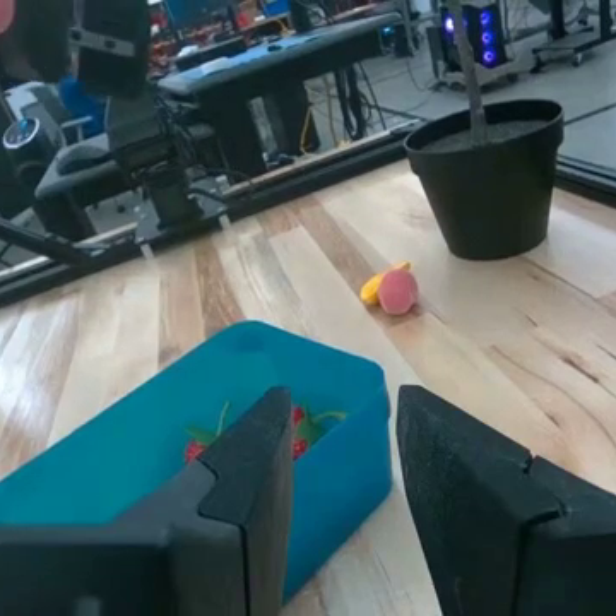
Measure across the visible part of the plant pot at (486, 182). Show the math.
Physical size ≈ 9.5 cm
Edge pixels: (429, 198), (555, 166)
Size in pixels = √((555 − 429)² + (198 − 166)²) = 130 px
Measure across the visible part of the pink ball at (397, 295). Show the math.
Physical size ≈ 3.5 cm
Edge pixels: (397, 269), (397, 313)
Size in pixels = 313 − 269 = 44 px
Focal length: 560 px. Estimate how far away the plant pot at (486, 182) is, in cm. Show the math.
Depth = focal length × physical size ÷ size in pixels = 560 × 9.5 ÷ 130 = 40.9 cm
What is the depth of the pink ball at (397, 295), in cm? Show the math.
Depth = focal length × physical size ÷ size in pixels = 560 × 3.5 ÷ 44 = 44.5 cm
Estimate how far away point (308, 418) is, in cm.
31.2
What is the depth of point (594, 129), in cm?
297.5
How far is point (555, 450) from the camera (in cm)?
27.5
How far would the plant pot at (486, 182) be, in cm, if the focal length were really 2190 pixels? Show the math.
Depth = focal length × physical size ÷ size in pixels = 2190 × 9.5 ÷ 130 = 160.0 cm
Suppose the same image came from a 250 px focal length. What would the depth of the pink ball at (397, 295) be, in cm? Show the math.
Depth = focal length × physical size ÷ size in pixels = 250 × 3.5 ÷ 44 = 19.9 cm
